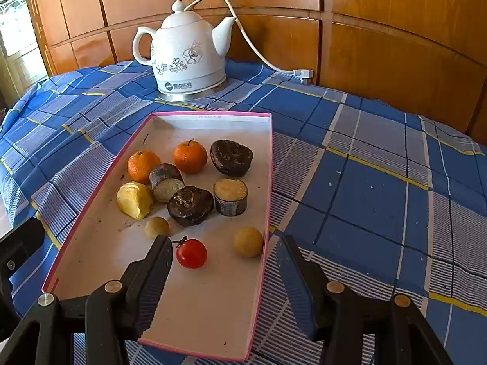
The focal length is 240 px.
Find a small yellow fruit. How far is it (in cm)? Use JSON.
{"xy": [247, 240], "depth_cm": 19.7}
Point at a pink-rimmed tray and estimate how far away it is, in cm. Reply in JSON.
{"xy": [205, 314], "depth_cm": 17.2}
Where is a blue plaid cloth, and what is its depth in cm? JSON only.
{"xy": [392, 199], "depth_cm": 24.1}
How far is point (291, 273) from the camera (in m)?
0.090
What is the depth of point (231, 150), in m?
0.275
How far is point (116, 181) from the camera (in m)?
0.284
